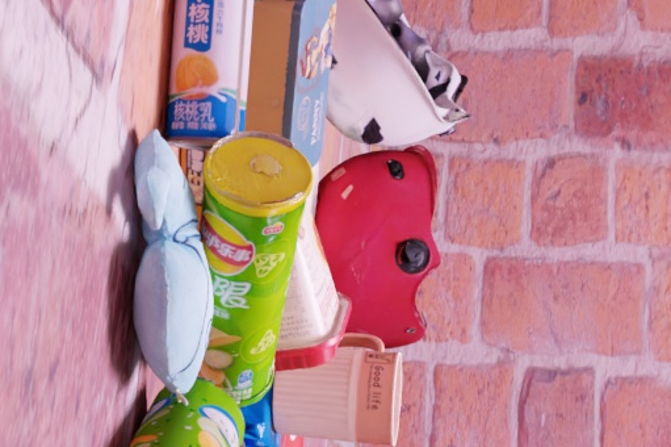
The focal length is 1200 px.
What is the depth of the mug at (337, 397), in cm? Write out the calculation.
Edge pixels: (274, 389), (402, 389)
True size across the line of sight ≈ 11.5 cm
Size in the image = 402 - 274 = 128 px
Depth = focal length · true size / size in the image = 1200 · 11.5 / 128 = 107.8 cm
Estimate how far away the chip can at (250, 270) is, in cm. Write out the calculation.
Edge pixels: (268, 135), (217, 385)
True size across the line of sight ≈ 17.9 cm
Size in the image = √((268 - 217)² + (385 - 135)²) = 255 px
Depth = focal length · true size / size in the image = 1200 · 17.9 / 255 = 84.2 cm
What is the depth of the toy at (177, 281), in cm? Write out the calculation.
Edge pixels: (172, 147), (172, 392)
True size across the line of sight ≈ 15.4 cm
Size in the image = 392 - 147 = 245 px
Depth = focal length · true size / size in the image = 1200 · 15.4 / 245 = 75.4 cm
